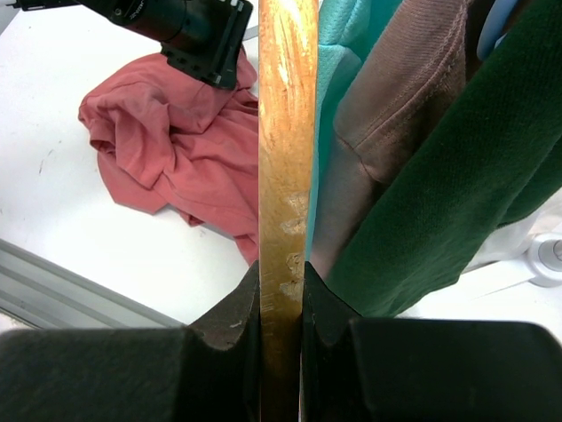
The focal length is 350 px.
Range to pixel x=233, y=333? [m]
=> 0.073 m
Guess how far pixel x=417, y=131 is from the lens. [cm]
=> 11.7 cm
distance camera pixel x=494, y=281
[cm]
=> 37.9 cm
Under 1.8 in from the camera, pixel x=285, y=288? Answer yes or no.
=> No
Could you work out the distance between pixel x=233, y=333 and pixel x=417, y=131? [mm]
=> 89 mm
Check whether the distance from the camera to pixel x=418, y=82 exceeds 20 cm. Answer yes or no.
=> No
